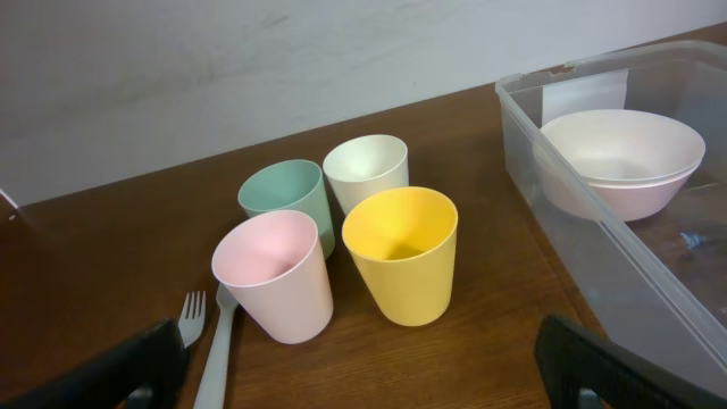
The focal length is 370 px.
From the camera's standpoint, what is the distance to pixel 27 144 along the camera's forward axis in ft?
1.946

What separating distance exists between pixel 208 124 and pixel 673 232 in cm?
61.3

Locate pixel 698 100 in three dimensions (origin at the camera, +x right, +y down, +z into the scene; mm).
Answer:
(299, -94, 329)

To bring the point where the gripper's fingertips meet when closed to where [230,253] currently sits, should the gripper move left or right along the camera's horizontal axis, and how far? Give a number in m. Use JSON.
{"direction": "left", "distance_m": 0.100}

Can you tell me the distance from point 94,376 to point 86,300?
0.421m

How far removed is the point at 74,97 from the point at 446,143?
0.567 m

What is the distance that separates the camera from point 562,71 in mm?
350

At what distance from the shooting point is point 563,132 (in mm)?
353

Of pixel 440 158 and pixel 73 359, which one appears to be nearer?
pixel 73 359

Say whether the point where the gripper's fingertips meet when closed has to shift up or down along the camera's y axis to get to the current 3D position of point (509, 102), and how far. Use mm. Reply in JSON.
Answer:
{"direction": "up", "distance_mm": 125}

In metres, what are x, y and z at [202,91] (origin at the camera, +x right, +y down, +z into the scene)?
(-0.255, -0.178, 0.574)

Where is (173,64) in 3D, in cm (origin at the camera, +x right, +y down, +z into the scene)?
(-28.9, -21.2, 55.0)

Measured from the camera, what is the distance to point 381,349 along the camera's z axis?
0.888ft

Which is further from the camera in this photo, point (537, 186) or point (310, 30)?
point (310, 30)

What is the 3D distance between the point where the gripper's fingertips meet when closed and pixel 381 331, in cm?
19.8

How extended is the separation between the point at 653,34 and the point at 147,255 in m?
0.820

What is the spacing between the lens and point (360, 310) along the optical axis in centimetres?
30.3

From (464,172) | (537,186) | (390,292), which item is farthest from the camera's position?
(464,172)

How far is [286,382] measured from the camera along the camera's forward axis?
0.266 m

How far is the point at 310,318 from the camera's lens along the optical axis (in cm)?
27.7

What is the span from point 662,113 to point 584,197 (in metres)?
0.233

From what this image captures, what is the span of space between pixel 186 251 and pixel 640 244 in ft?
1.381

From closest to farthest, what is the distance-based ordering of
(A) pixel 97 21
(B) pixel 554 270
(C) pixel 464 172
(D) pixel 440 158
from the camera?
(B) pixel 554 270 → (C) pixel 464 172 → (D) pixel 440 158 → (A) pixel 97 21

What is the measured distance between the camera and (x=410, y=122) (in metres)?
0.561

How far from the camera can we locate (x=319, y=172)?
33.8cm

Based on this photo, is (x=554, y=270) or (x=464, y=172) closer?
(x=554, y=270)

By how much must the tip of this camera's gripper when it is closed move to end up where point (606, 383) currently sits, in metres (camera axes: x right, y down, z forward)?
(0.047, 0.000, -0.025)
